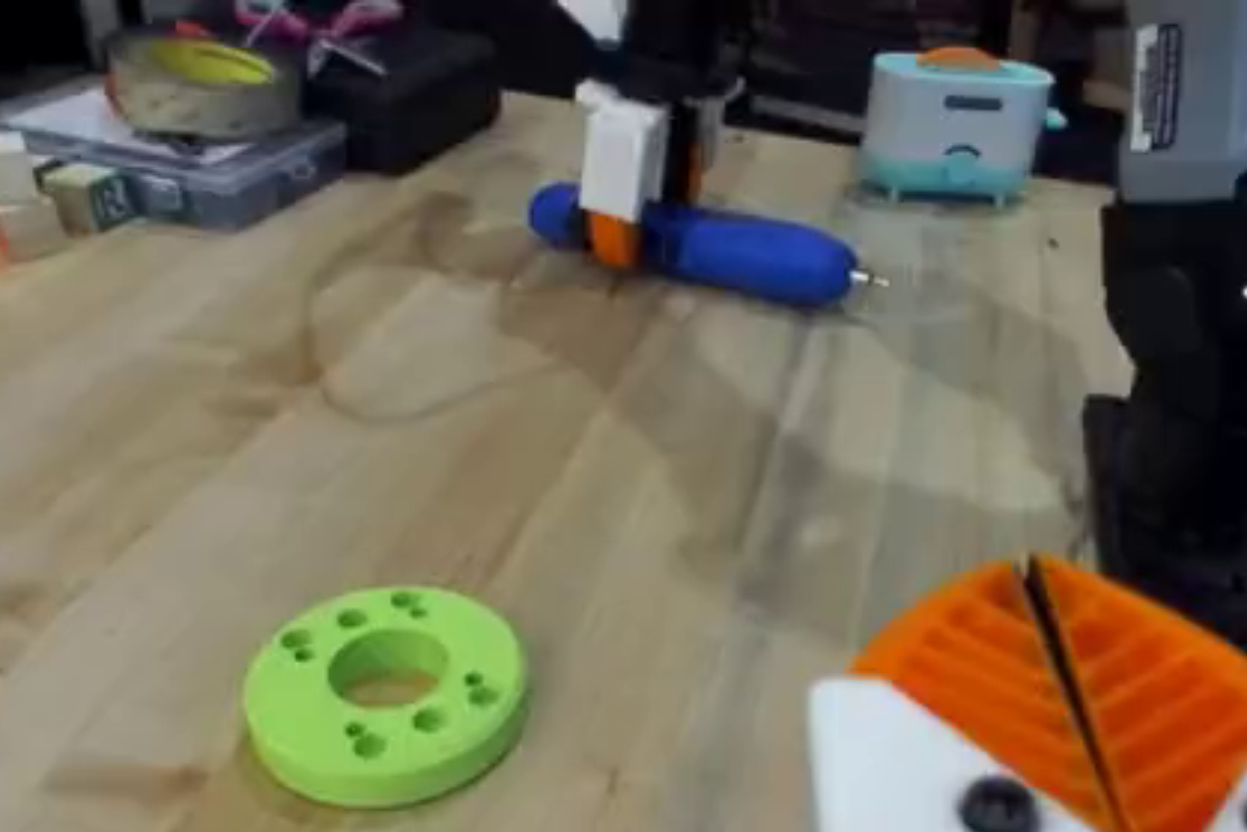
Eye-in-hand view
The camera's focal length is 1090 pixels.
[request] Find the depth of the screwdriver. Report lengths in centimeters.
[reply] The camera is 63.1 centimetres from the screwdriver.
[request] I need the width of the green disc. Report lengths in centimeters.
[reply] 8.4 centimetres
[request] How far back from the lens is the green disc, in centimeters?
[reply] Depth: 37.2 centimetres.
